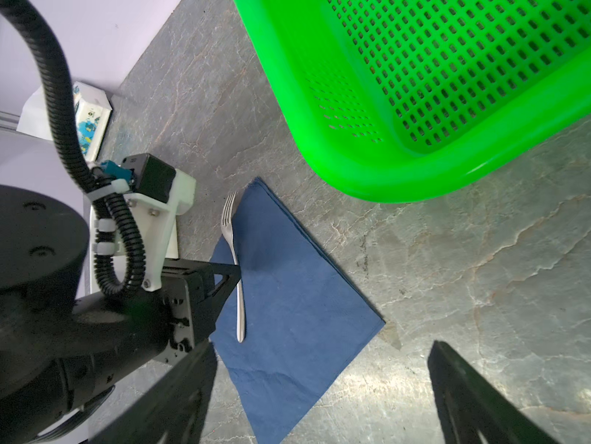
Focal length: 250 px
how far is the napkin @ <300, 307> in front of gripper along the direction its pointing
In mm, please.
122 mm

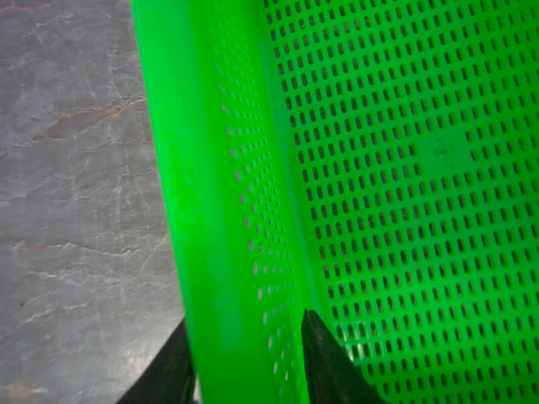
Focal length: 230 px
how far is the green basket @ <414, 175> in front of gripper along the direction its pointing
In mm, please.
66 mm

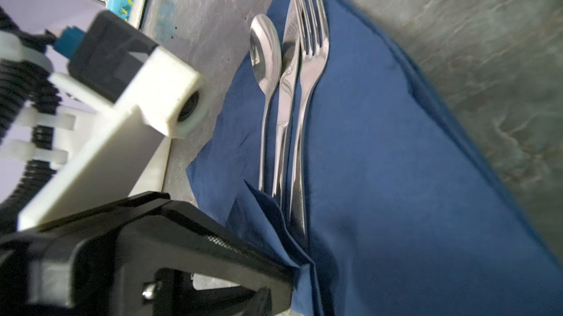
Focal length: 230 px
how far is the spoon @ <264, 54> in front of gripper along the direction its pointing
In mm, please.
107 mm

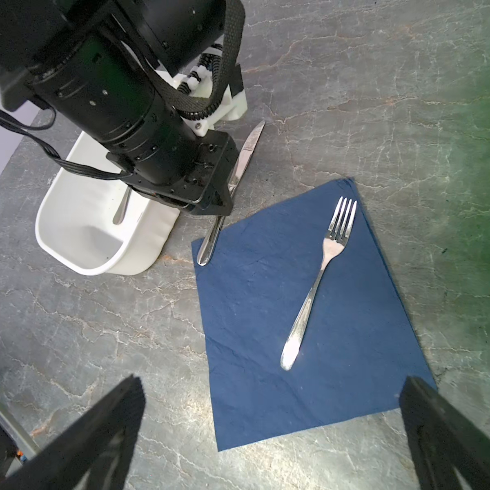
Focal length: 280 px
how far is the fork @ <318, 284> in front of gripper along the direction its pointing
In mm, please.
161 mm

